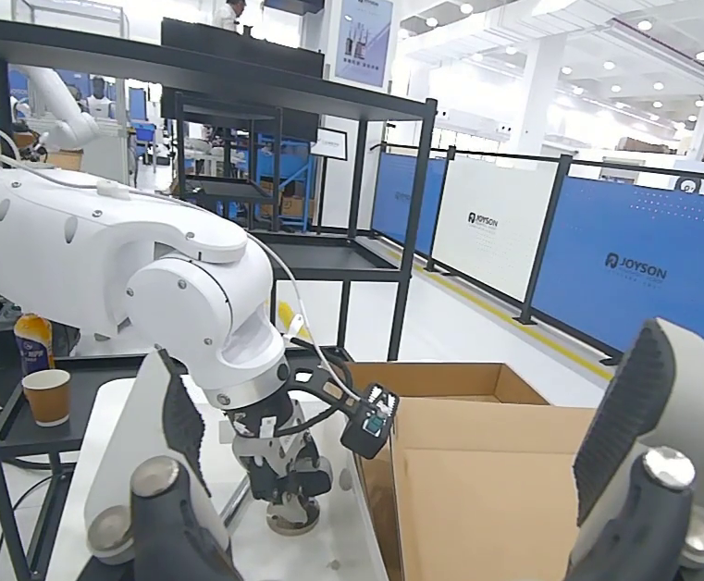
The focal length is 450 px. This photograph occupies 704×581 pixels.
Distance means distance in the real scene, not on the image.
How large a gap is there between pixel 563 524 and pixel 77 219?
432mm

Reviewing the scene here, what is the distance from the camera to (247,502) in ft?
1.499

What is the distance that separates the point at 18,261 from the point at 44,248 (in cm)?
2.7

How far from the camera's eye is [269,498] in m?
0.424

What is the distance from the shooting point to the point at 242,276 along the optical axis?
0.365m

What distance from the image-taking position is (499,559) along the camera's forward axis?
318 millimetres

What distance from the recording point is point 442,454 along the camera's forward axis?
1.340 feet

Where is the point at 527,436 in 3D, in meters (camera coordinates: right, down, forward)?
(0.176, 0.150, 0.431)

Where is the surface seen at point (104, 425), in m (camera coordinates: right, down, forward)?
(-0.295, 0.161, 0.569)

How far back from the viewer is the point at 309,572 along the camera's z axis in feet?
1.260

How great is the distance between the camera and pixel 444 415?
0.445 metres

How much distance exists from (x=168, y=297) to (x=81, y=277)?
0.192 feet

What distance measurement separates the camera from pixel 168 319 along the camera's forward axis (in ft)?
1.114

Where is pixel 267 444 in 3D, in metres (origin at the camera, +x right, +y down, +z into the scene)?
(-0.074, 0.134, 0.400)

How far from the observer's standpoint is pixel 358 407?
0.381 metres
